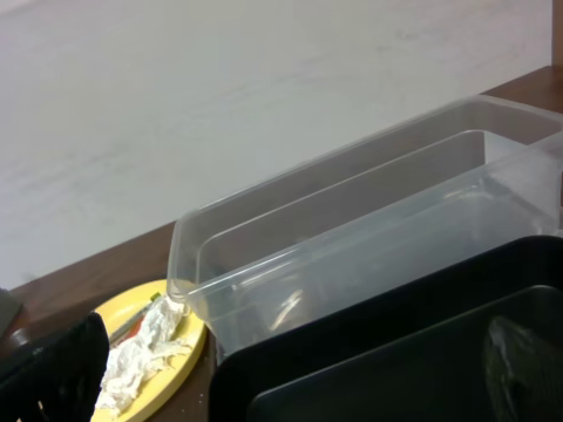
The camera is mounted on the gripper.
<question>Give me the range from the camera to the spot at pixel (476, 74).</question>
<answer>614 mm</answer>
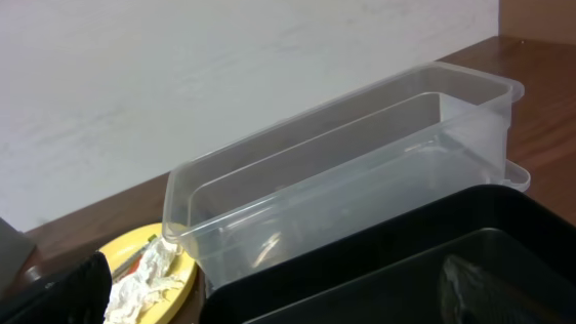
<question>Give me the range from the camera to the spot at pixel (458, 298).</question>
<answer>87 mm</answer>
